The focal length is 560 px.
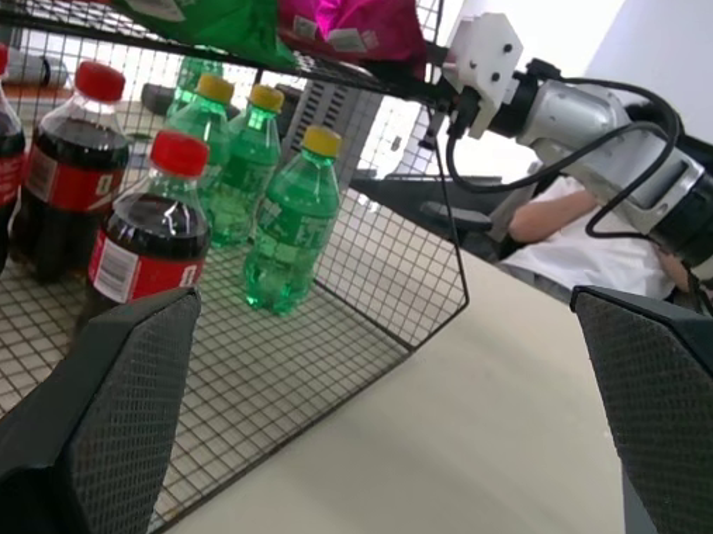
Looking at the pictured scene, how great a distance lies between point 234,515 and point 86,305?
14.4 cm

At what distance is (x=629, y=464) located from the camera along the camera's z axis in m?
0.088

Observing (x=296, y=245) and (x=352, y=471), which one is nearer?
(x=352, y=471)

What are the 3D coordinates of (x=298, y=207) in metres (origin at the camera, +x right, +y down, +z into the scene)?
(-0.044, -0.045, 0.417)

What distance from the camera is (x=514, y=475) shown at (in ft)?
1.344

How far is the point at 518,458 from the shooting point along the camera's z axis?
1.403 feet

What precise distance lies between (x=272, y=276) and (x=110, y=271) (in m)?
0.164

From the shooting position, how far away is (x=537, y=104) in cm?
38.6

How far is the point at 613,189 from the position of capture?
39.2 cm

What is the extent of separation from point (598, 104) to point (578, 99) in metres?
0.014

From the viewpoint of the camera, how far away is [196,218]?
0.303 meters

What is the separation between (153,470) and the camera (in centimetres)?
8.0

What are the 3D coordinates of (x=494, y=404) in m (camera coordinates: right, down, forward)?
(0.119, 0.119, 0.484)

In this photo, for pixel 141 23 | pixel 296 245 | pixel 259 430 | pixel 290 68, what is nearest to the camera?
pixel 141 23

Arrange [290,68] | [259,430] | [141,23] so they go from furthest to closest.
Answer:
[259,430], [290,68], [141,23]

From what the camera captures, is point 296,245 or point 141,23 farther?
point 296,245

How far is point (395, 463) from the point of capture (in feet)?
1.203

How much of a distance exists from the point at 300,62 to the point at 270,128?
0.644 ft

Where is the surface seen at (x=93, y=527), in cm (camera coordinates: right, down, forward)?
(-3.0, 3.0, 6.2)

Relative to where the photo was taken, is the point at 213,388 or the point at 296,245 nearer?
the point at 213,388

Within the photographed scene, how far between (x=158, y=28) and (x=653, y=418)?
0.195 metres

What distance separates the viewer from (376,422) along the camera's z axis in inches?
15.56

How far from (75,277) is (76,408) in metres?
0.367
